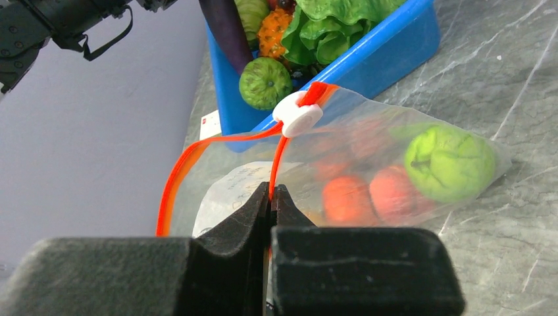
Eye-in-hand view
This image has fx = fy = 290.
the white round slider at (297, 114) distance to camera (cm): 10
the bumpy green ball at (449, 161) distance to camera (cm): 24
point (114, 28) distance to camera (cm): 65
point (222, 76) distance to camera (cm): 44
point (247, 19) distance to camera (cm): 44
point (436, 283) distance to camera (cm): 3
